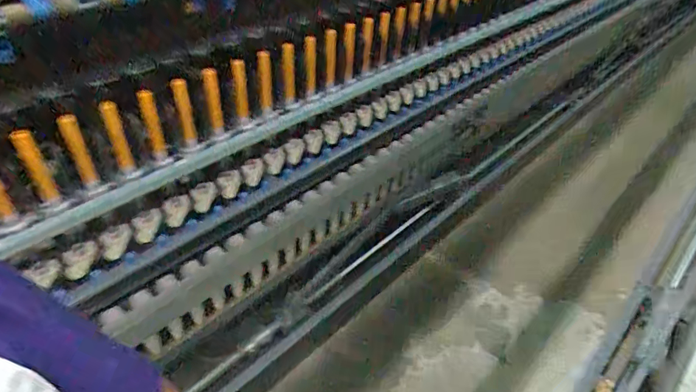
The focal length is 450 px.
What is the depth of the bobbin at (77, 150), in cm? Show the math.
Edges: (63, 114), (90, 186)
Actual span ≈ 13.7 cm
Apparent span = √((90 − 63)² + (186 − 114)²) = 77 px
Distance from the camera = focal length × actual span / apparent span = 450 × 13.7 / 77 = 80.1 cm
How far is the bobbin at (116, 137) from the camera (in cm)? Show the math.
Edges: (105, 100), (129, 172)
Actual span ≈ 14.4 cm
Apparent span = √((129 − 105)² + (172 − 100)²) = 76 px
Distance from the camera = focal length × actual span / apparent span = 450 × 14.4 / 76 = 85.3 cm
